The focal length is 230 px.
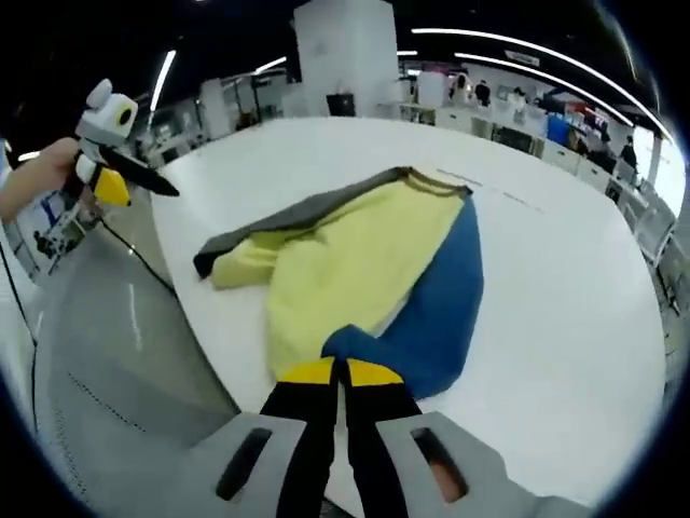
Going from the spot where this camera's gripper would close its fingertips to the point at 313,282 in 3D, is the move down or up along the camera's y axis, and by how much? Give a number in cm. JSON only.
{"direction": "up", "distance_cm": 3.3}

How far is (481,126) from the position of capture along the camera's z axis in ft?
6.392

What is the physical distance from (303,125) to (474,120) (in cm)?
182.2

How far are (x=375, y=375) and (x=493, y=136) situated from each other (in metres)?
3.545

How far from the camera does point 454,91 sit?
10.059 feet

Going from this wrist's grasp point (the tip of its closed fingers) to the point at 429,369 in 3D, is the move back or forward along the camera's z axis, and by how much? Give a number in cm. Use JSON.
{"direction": "forward", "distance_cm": 3.1}

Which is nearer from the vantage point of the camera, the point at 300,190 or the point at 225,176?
the point at 300,190

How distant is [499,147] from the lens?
696mm

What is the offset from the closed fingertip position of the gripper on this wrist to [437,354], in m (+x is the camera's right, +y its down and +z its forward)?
(0.069, 0.024, 0.039)

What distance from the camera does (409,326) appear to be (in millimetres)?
196

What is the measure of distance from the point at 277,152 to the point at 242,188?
0.298m

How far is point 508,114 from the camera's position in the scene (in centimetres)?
139.3

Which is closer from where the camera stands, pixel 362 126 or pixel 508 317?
pixel 508 317

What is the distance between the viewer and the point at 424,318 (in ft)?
0.647

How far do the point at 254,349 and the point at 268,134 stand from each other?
1232mm

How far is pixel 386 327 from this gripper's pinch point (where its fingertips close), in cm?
8.6

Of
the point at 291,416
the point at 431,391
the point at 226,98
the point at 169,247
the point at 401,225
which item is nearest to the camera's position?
the point at 291,416

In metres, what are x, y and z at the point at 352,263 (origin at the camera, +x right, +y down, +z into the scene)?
(0.012, 0.004, 0.251)

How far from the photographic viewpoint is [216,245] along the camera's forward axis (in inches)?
11.88

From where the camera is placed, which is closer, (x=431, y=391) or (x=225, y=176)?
(x=431, y=391)

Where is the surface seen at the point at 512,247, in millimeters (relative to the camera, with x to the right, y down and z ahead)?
(255, -18, 270)

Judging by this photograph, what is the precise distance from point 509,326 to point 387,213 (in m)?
0.236

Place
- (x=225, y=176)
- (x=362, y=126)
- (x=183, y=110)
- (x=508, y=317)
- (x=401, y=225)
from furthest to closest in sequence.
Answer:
(x=183, y=110) → (x=362, y=126) → (x=225, y=176) → (x=401, y=225) → (x=508, y=317)

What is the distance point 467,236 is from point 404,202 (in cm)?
12.8

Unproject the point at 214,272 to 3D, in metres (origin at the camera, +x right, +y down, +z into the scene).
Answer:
(-0.164, 0.016, 0.264)

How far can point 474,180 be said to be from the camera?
44.0 cm

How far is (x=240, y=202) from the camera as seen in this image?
0.452 metres
